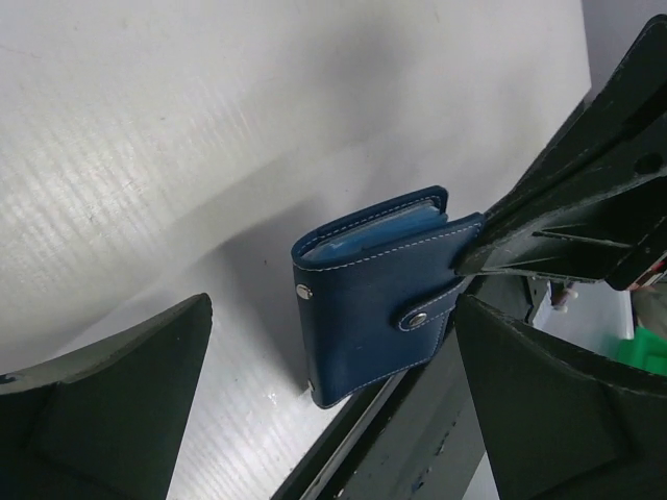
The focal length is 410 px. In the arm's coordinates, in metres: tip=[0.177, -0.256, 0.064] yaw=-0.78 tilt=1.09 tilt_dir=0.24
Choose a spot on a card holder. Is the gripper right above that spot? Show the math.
Card holder: pixel (370, 302)
Where the gripper would land: (307, 301)
Error right in the image ≈ 0.027 m
Error up in the image ≈ -0.002 m
Image right, in the arm's axes = (cos(yaw), sin(yaw)) = (cos(-0.78), sin(-0.78)) = (0.711, -0.703)
Image up, in the arm's axes = (-sin(yaw), cos(yaw)) = (0.703, 0.711)
Move = error right × image right + error up × image up = 0.027 × (0.711, -0.703) + (-0.002) × (0.703, 0.711) = (0.018, -0.020) m
New position = tip + move = (0.177, -0.256) + (0.018, -0.020) = (0.195, -0.276) m
Distance to move = √(0.018² + (-0.020)²) = 0.027 m
Lined up (within 0.02 m)? 0.027 ≥ 0.02, so no
